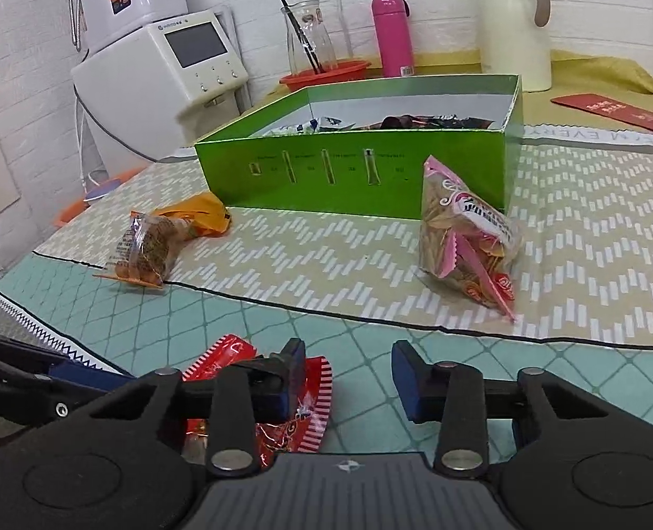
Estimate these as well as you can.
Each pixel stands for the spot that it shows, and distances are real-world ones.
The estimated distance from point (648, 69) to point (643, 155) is 45.3 cm.
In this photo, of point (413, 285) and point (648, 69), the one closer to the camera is point (413, 285).
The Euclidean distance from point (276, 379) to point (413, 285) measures 14.4 cm.
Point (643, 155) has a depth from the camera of 28.9 cm.
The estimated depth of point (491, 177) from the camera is 22.9 cm.
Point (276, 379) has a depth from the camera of 9.5 cm.
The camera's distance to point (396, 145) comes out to 25.0 cm.
